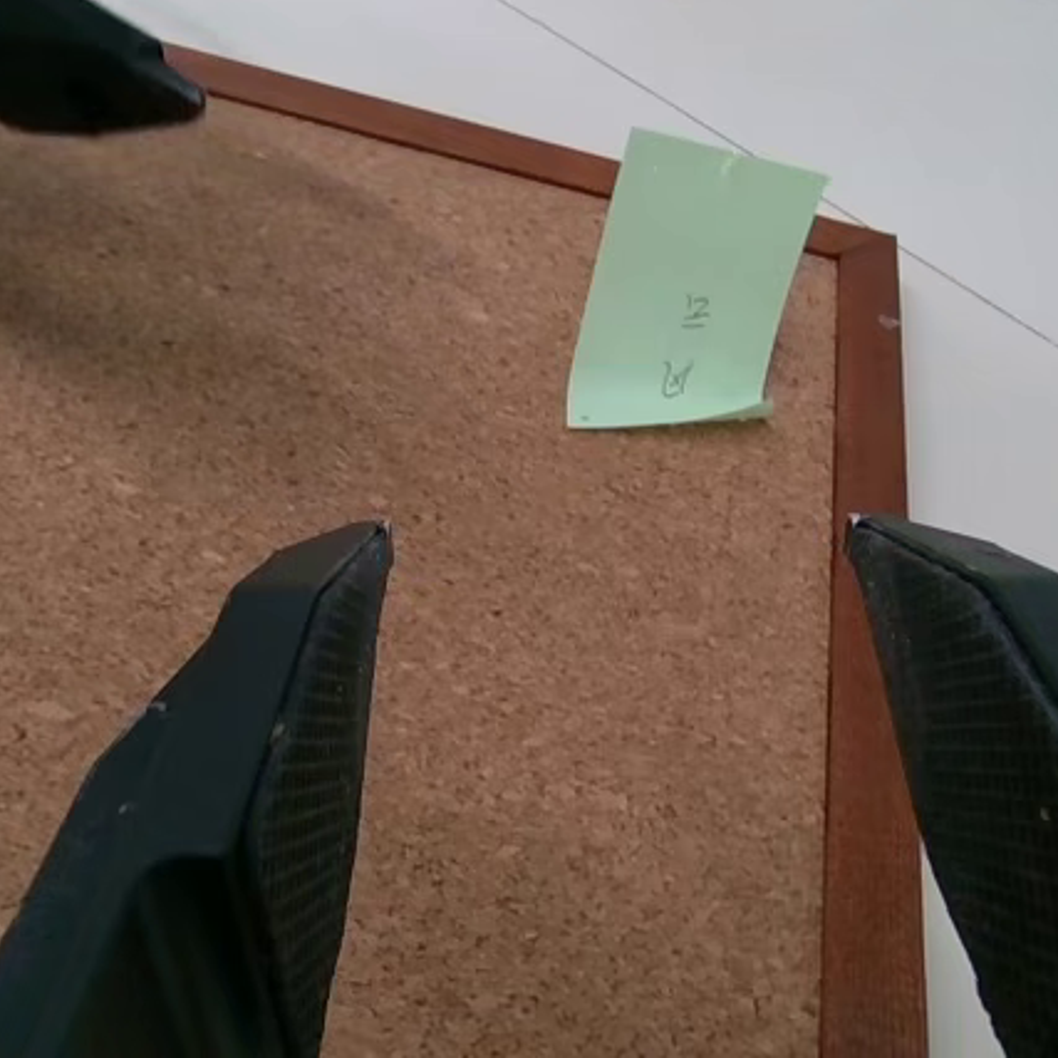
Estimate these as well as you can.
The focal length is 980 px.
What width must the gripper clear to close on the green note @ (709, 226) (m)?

About 0.05 metres.

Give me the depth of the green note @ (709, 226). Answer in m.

About 0.23 metres.

